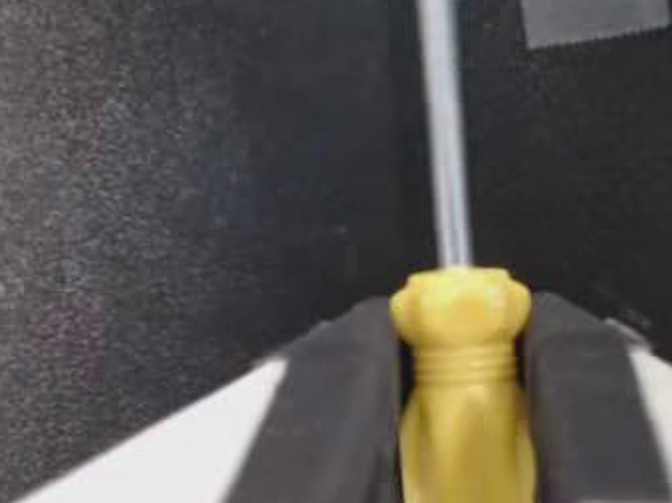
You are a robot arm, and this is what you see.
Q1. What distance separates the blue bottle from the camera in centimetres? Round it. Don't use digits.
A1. blue bottle not visible

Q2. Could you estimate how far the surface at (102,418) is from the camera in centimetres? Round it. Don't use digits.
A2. seventeen centimetres

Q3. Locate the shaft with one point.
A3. (437,70)

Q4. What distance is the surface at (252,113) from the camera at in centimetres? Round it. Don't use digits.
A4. sixteen centimetres

